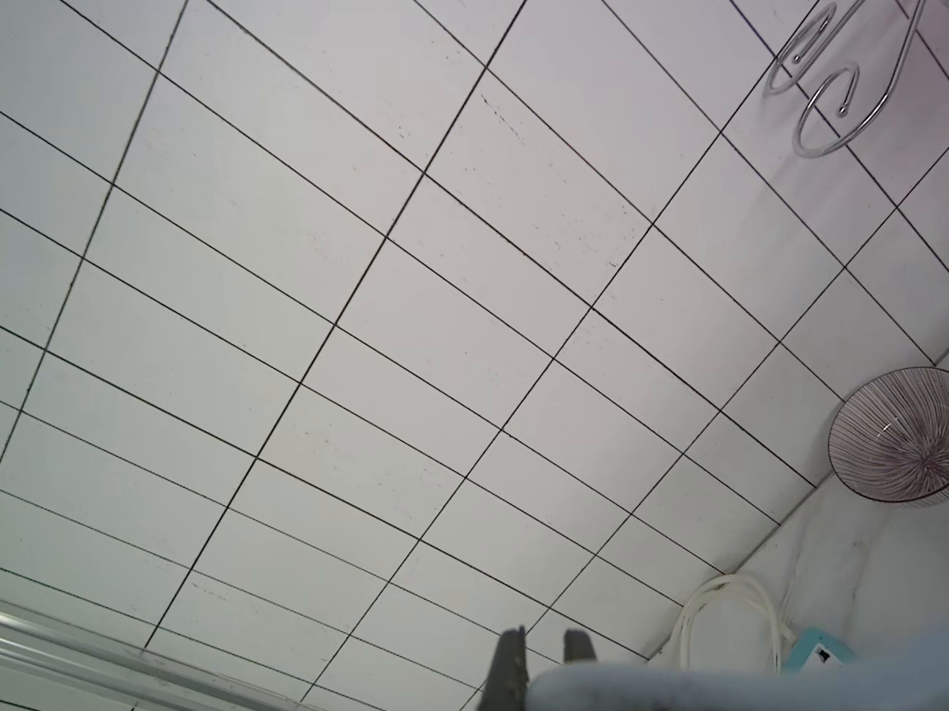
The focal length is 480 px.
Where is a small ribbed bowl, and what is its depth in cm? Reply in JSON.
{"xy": [906, 443], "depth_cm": 40.7}
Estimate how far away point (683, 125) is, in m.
0.350
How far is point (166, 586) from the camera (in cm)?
44.6
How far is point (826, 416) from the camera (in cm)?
46.1
